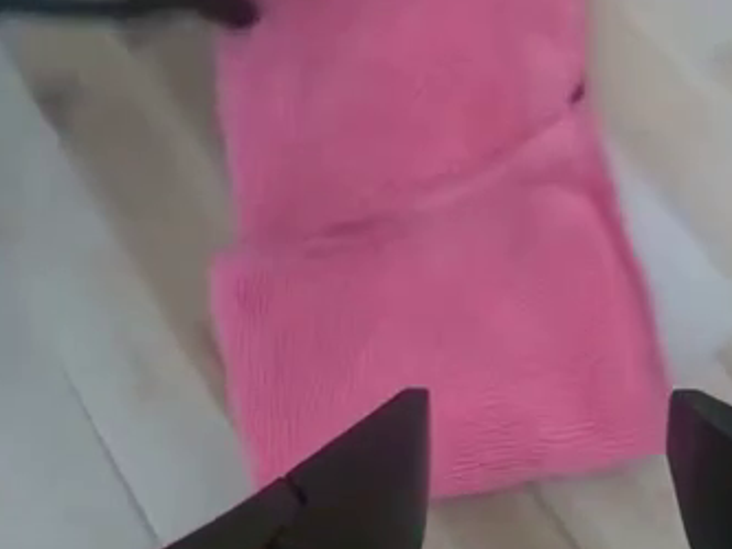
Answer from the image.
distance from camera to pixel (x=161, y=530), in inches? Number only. 10.6
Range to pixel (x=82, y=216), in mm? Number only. 304
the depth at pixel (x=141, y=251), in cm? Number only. 29.3
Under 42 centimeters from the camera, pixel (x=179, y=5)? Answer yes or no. yes
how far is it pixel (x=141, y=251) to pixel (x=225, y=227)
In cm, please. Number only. 3.5
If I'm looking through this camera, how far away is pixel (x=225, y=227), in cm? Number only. 28.5
